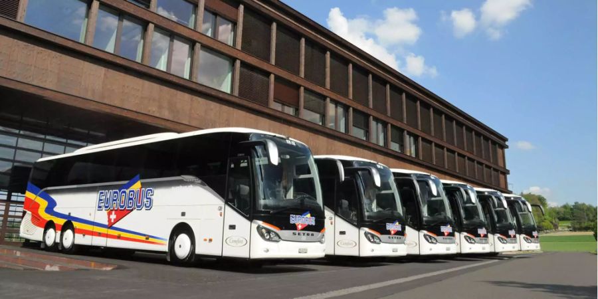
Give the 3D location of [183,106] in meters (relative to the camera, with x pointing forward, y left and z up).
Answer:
(20.64, 5.36, 1.98)

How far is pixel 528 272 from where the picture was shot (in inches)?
502

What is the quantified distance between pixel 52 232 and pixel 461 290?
13.9 m

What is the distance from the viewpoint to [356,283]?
8.80 meters

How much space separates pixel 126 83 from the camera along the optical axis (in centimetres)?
1884

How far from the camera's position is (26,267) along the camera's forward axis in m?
10.1

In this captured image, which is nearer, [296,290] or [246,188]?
[296,290]

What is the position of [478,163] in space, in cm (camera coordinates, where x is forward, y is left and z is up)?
(5250, -2104, -160)

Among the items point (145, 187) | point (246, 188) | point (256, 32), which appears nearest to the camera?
point (246, 188)

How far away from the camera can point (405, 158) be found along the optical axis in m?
37.2

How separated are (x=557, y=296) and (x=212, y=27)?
20.3 m

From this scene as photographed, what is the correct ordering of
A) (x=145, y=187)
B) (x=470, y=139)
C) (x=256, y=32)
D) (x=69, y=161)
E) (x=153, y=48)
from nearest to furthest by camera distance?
(x=145, y=187) → (x=69, y=161) → (x=153, y=48) → (x=256, y=32) → (x=470, y=139)

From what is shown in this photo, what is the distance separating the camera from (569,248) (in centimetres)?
4191

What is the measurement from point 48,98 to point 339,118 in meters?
18.8

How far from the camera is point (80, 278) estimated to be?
321 inches

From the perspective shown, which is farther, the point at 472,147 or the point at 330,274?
the point at 472,147

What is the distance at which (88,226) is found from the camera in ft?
46.5

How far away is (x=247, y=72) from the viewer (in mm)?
24469

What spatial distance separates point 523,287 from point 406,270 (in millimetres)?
4090

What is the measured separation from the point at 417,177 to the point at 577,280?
705 centimetres

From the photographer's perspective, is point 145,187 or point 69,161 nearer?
point 145,187

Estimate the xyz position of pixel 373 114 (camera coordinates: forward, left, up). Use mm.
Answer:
(33906, -5672, 2647)

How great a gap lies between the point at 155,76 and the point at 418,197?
12238 mm
